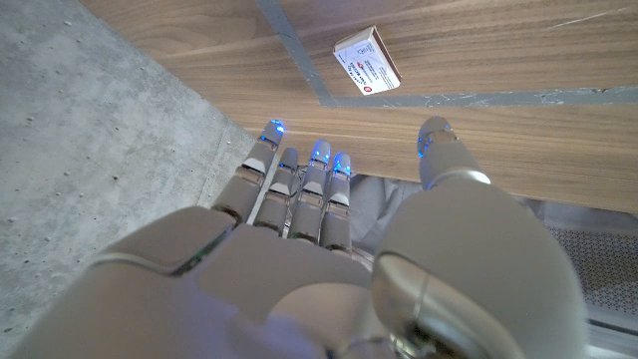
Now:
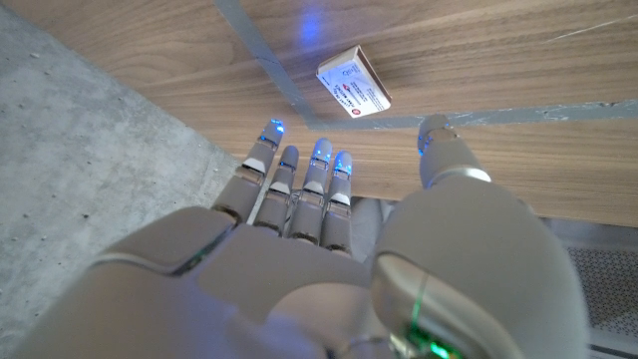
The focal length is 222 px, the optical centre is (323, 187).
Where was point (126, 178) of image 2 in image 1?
[149, 145]
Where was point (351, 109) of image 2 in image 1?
[363, 86]
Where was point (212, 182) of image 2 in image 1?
[225, 154]
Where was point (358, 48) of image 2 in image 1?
[373, 28]
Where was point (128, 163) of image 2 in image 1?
[150, 131]
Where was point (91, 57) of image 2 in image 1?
[117, 26]
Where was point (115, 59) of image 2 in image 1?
[140, 29]
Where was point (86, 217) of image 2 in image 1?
[115, 179]
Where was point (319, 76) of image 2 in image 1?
[335, 53]
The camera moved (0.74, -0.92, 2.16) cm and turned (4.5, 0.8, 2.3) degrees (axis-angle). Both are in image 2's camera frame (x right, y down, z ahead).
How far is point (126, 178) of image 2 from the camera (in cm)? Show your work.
Match in image 1: (149, 145)
Lens distortion: small
Without the rotation = (149, 145) rotated by (-4.5, -0.8, -2.3) degrees = (145, 170)
Disparity in x = 145 - 126 = 19 px
Pixels from centre = 145 - 323 = -178 px
Depth = (focal length * move right - pixels from centre * move ahead) / disparity = (222 * 0.74 - (-178) * 2.16) / 19 = (164.28 - (-384.48)) / 19 = 548.76 / 19 = 28.9 cm
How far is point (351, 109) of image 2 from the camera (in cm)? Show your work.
Match in image 1: (363, 86)
Lens distortion: small, but non-square pixels can throw off triangulation
Estimated depth: about 19.6 cm
